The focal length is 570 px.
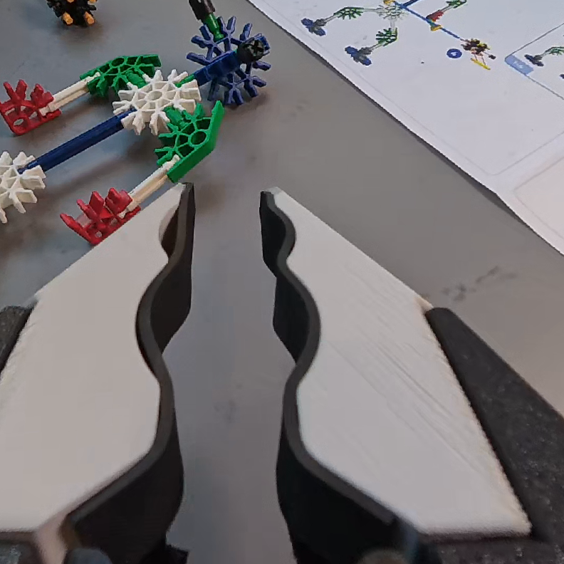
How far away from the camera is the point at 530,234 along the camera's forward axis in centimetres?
22.8

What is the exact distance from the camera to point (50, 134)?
0.252m

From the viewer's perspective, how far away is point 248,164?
9.67 inches

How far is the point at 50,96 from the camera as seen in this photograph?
248 millimetres

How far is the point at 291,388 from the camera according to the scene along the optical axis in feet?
0.273
